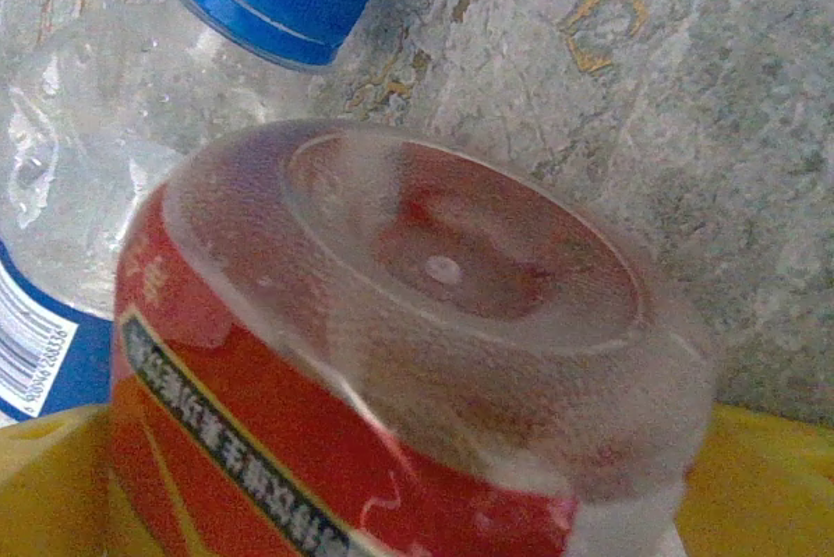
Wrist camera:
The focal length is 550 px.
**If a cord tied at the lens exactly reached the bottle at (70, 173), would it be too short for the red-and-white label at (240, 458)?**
no

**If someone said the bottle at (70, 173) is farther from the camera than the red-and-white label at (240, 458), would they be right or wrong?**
right

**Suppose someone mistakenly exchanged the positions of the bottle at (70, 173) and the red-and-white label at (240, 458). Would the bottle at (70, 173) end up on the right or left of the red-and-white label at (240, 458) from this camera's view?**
right

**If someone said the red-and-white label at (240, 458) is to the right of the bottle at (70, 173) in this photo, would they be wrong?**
no

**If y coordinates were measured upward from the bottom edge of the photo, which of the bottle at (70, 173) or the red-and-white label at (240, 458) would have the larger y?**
the bottle

